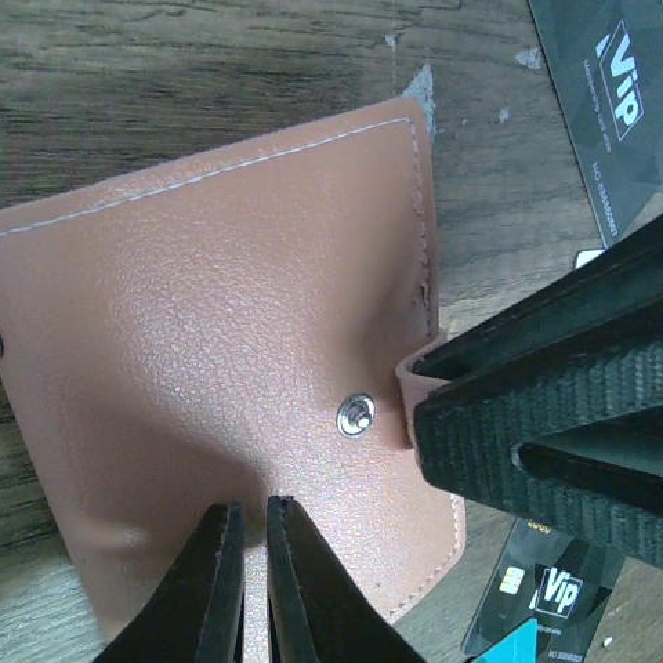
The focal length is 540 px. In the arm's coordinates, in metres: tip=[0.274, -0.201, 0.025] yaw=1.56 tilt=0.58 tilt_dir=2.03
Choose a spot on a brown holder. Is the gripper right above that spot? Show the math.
Brown holder: pixel (220, 318)
Spot straight below the gripper: (252, 529)
Error right in the image ≈ -0.007 m
Error up in the image ≈ 0.039 m
Image right, in the arm's axes = (cos(yaw), sin(yaw)) = (cos(1.56), sin(1.56)) = (0.011, 1.000)
Image up, in the arm's axes = (-sin(yaw), cos(yaw)) = (-1.000, 0.011)
Move = error right × image right + error up × image up = -0.007 × (0.011, 1.000) + 0.039 × (-1.000, 0.011) = (-0.039, -0.007) m
Goal = tip + move = (0.274, -0.201) + (-0.039, -0.007) = (0.235, -0.208) m
Distance to move = √((-0.039)² + (-0.007)²) = 0.040 m
Lined up (within 0.02 m)? 0.040 ≥ 0.02, so no
